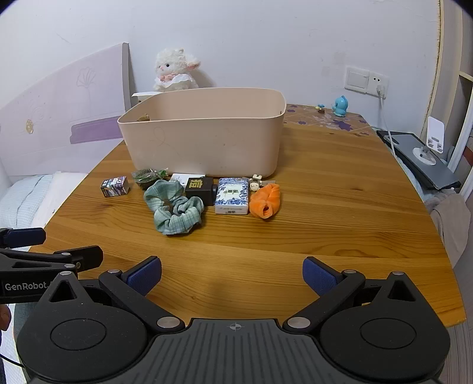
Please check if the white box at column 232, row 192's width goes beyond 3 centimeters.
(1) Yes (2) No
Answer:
(1)
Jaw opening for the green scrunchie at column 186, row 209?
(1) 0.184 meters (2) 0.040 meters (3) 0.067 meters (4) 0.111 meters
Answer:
(3)
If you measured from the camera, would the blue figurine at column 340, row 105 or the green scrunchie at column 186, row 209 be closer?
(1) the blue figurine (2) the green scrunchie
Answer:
(2)
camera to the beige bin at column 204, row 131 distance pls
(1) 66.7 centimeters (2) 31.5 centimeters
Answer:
(2)
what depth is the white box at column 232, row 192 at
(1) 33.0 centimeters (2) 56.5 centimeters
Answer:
(1)
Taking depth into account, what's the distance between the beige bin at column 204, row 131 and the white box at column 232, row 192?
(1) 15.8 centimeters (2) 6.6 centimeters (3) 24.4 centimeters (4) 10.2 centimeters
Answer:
(4)
